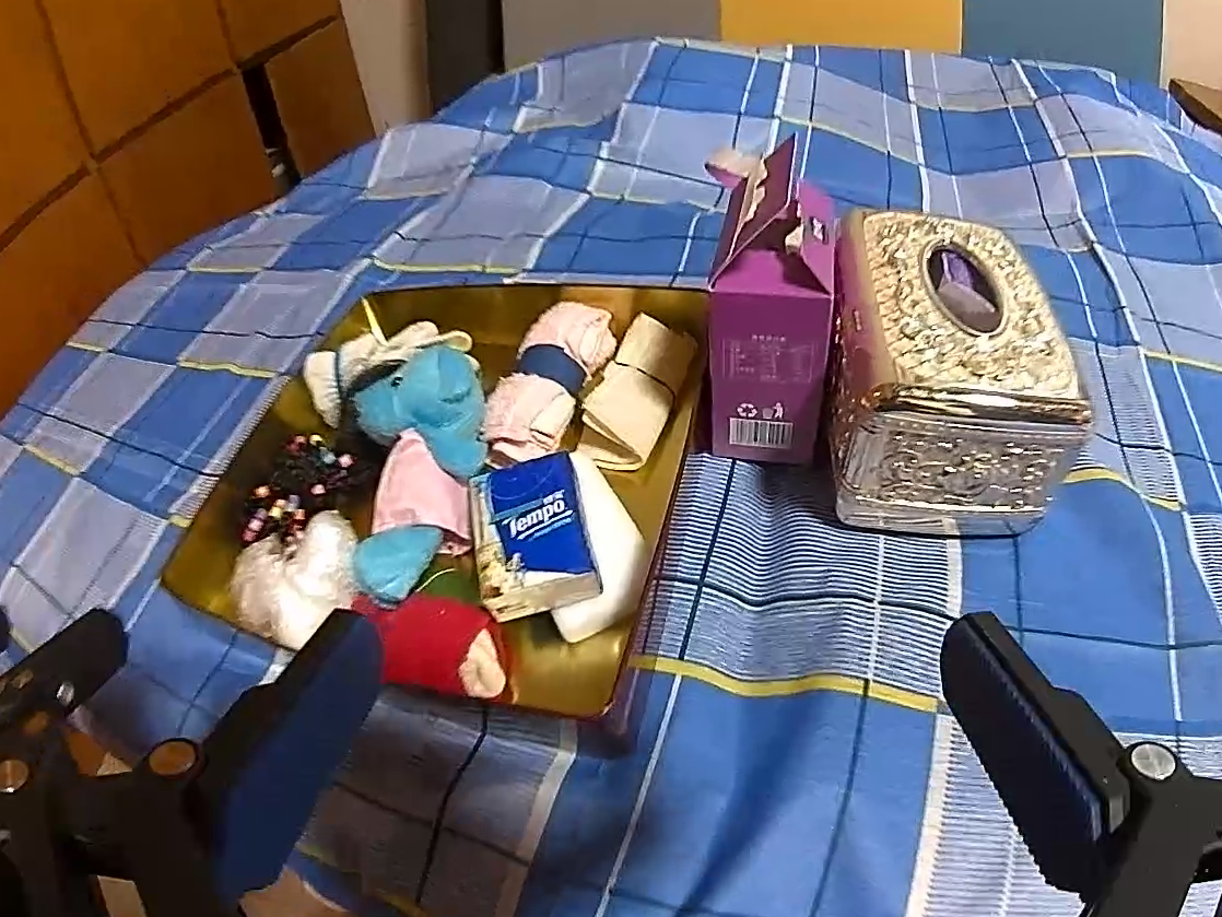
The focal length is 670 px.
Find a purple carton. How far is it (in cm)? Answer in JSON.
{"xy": [771, 337], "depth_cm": 32.1}
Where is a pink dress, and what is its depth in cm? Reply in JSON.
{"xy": [422, 494], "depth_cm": 32.6}
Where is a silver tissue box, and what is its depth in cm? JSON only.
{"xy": [951, 364], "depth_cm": 27.9}
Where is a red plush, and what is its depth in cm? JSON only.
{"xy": [437, 643], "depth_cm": 27.7}
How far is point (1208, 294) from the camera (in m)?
0.48
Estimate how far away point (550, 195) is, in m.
0.65
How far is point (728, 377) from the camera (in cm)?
34.3
